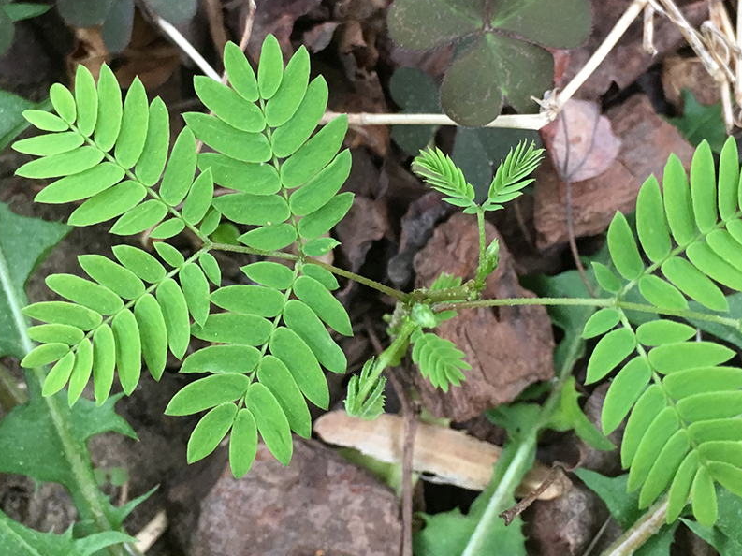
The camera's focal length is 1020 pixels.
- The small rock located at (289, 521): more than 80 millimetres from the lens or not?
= Yep.
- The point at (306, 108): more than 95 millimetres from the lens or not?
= Yep.
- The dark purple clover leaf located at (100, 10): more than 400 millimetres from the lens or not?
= Nope.
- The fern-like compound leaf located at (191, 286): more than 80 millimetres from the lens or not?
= Yep.
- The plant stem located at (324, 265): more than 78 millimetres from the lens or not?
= Yep.
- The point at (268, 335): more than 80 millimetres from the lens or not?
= Yep.
